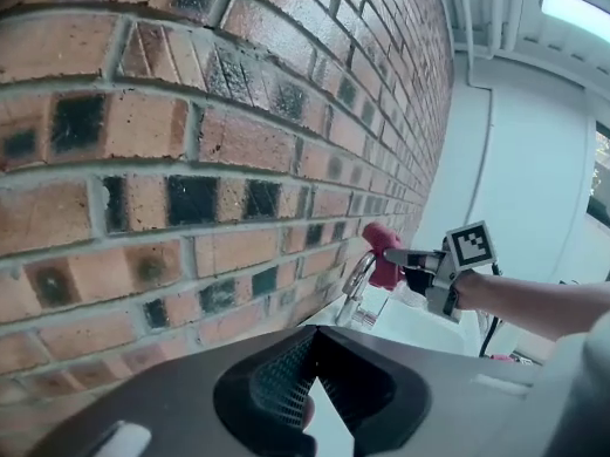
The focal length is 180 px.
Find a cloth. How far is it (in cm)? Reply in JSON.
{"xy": [385, 277], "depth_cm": 32.9}
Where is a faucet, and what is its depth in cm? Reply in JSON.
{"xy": [356, 281], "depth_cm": 29.7}
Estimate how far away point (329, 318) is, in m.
0.461
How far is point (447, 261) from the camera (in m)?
0.228
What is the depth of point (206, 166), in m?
0.136
